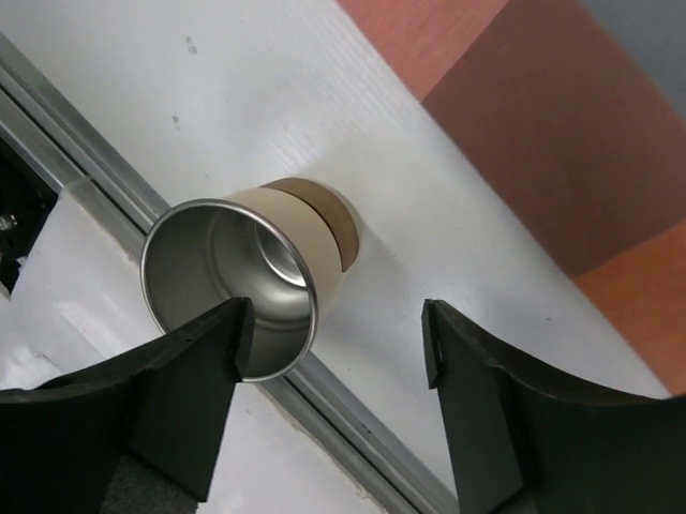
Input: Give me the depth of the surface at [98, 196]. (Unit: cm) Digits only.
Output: 27.0
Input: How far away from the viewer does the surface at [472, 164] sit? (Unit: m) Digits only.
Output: 0.189
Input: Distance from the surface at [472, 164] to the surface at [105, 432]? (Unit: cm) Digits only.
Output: 16.9
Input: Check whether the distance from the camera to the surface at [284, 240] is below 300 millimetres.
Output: Yes
